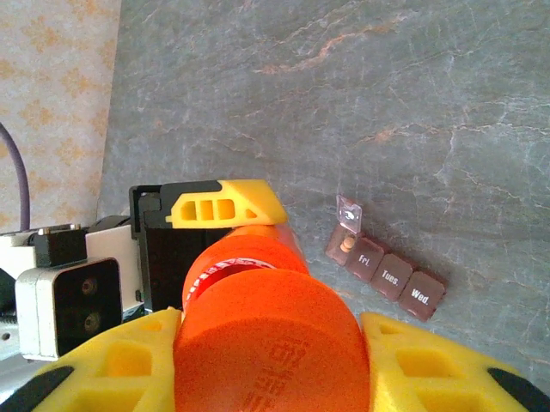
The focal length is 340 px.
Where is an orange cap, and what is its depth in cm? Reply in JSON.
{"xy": [268, 341], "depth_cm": 6.9}
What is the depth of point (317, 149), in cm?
36.6
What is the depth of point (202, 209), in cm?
18.4
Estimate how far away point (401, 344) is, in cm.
7.2
